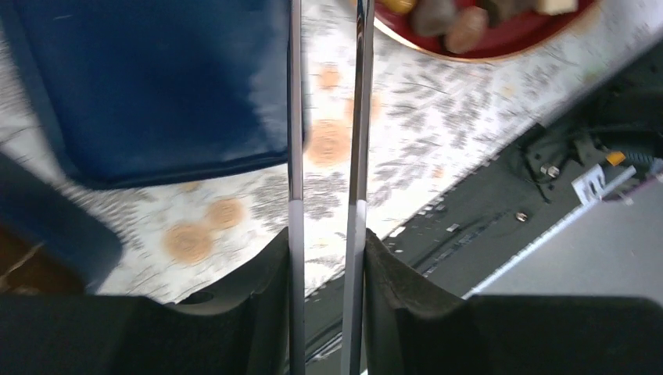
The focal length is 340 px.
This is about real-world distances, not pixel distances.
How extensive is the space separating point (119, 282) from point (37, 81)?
164 millimetres

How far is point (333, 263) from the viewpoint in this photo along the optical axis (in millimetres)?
323

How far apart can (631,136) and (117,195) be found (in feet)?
1.430

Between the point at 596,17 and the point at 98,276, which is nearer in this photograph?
the point at 98,276

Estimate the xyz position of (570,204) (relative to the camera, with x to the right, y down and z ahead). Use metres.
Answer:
(0.257, 0.014, 0.360)

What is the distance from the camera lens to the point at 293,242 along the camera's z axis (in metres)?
0.122

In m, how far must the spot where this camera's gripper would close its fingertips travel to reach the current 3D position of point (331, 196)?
0.153

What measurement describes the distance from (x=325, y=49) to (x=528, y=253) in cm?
30.6

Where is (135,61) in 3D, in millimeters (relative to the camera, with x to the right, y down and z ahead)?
(-140, -92, 236)

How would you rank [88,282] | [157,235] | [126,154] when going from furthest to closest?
[157,235] > [126,154] > [88,282]

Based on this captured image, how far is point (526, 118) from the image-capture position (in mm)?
322

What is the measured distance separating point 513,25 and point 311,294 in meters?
0.302

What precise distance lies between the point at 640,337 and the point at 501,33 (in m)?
0.315

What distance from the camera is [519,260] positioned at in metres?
0.370

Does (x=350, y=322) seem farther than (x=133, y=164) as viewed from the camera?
No

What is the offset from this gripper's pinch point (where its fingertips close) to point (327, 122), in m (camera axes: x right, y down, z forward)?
(-0.002, -0.076, 0.131)

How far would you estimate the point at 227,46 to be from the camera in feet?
0.806

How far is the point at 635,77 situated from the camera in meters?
0.324

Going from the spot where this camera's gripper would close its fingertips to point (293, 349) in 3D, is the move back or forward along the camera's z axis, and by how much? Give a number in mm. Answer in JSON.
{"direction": "back", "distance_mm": 29}

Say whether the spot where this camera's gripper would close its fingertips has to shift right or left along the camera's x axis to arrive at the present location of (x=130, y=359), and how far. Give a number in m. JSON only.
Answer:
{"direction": "left", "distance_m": 0.019}

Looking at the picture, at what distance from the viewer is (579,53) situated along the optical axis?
12.33 inches

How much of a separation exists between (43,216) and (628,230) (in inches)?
22.35

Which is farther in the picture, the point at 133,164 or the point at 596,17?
the point at 596,17

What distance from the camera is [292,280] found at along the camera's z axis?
0.394ft

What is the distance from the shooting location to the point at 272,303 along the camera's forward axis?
0.317ft

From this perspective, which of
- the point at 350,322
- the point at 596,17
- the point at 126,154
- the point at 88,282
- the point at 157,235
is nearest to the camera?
the point at 350,322

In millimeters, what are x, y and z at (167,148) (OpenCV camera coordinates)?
(-128, -33, 258)
